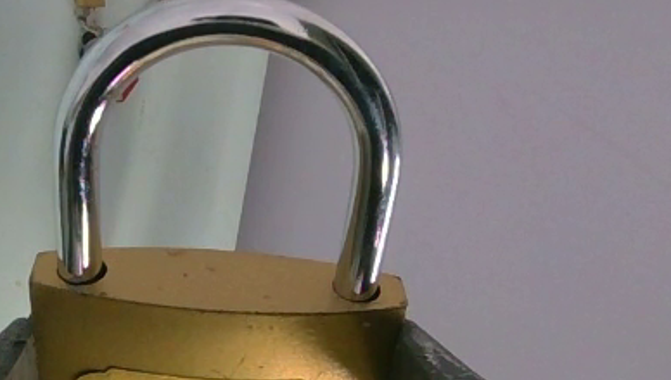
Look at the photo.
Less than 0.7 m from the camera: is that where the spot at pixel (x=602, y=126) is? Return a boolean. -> False
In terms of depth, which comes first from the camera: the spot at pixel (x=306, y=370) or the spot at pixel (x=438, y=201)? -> It's the spot at pixel (x=306, y=370).
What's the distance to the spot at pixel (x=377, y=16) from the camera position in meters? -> The depth is 0.96 m.
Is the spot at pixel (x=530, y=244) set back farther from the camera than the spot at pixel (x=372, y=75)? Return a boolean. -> True
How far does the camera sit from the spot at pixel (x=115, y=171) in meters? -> I'd estimate 0.62 m.
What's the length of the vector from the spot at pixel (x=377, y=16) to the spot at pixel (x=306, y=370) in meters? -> It comes to 0.87 m.
